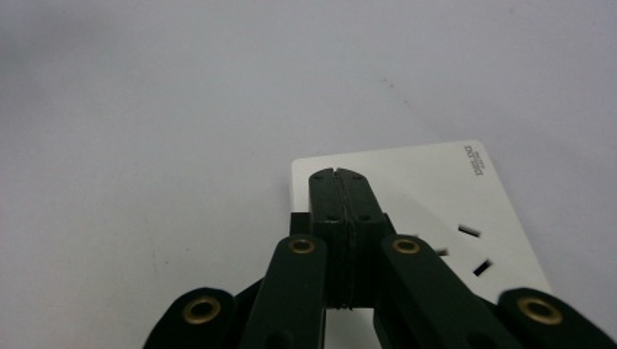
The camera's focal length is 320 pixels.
true distance the spot at pixel (x=604, y=125) to the spot at pixel (x=56, y=278): 0.282 m
the spot at pixel (x=229, y=77) distance to camera: 0.206 m
camera depth of the spot at pixel (x=89, y=242): 0.152 m
the spot at pixel (x=604, y=125) z-depth: 0.166 m
the spot at pixel (x=56, y=278) depth: 0.143 m
sensor-to-spot at pixel (x=306, y=67) distance: 0.205 m
range to the spot at pixel (x=93, y=165): 0.176 m
the spot at pixel (x=48, y=111) range from camera: 0.202 m
